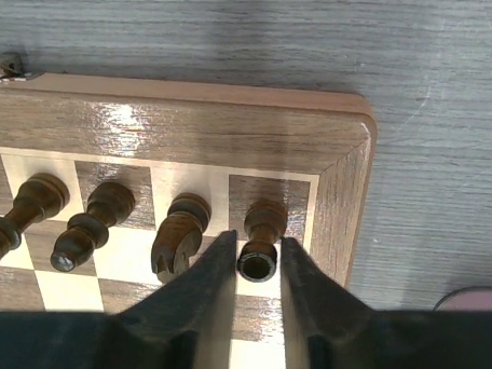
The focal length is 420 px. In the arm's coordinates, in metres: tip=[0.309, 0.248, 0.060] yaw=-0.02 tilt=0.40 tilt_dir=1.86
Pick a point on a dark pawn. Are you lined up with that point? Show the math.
Dark pawn: at (110, 202)
Spot straight below the gripper: (257, 242)
Error right in the picture ≈ -0.057 m
Error up in the picture ≈ 0.008 m
Picture right, in the arm's axes = (cos(yaw), sin(yaw)) = (cos(-0.02), sin(-0.02)) = (1.000, -0.020)
Picture up, in the arm's axes = (-sin(yaw), cos(yaw)) = (0.020, 1.000)
Move = error right × picture right + error up × picture up = -0.057 × (1.000, -0.020) + 0.008 × (0.020, 1.000) = (-0.057, 0.009) m
Target = tip + move = (0.309, 0.248) + (-0.057, 0.009) = (0.252, 0.257) m
Distance to move = √((-0.057)² + 0.009²) = 0.058 m
Lined up (within 0.02 m)? 0.058 ≥ 0.02, so no
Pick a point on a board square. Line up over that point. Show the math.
Board square: at (247, 189)
Spot straight below the gripper: (257, 242)
Error right in the picture ≈ -0.006 m
Error up in the picture ≈ 0.011 m
Picture right, in the arm's axes = (cos(yaw), sin(yaw)) = (cos(-0.02), sin(-0.02)) = (1.000, -0.020)
Picture up, in the arm's axes = (-sin(yaw), cos(yaw)) = (0.020, 1.000)
Move = error right × picture right + error up × picture up = -0.006 × (1.000, -0.020) + 0.011 × (0.020, 1.000) = (-0.006, 0.011) m
Target = tip + move = (0.309, 0.248) + (-0.006, 0.011) = (0.303, 0.259) m
Distance to move = √((-0.006)² + 0.011²) = 0.013 m
Lined up before moving (within 0.02 m)? 0.013 < 0.02, so yes
